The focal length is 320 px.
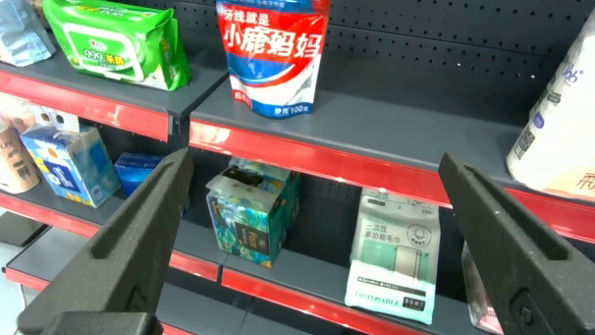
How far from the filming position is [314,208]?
0.81m

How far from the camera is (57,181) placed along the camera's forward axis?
0.72 meters

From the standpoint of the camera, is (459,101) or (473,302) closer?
(459,101)

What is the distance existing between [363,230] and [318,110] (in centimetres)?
31.7

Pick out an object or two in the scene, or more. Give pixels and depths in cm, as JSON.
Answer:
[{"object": "teal box", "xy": [252, 212], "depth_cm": 57.5}, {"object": "red-and-blue bag", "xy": [272, 53], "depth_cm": 40.7}]

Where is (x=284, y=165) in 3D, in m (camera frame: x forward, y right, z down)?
(0.417, -0.019, -0.002)

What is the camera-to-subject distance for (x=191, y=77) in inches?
20.02

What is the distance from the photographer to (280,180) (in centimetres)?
63.1

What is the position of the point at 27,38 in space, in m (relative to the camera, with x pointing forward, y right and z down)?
(0.498, -0.416, -0.198)

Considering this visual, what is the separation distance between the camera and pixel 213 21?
2.093ft

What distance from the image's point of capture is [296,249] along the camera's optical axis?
725mm

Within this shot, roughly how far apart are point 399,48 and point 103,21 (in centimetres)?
45.7

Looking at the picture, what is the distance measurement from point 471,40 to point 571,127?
275 mm

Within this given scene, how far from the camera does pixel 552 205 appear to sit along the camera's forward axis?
0.36 m

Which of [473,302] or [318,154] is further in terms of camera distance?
[473,302]

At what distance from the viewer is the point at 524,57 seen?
530 mm

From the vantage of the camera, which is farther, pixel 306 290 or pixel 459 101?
pixel 306 290

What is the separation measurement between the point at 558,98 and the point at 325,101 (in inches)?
10.60
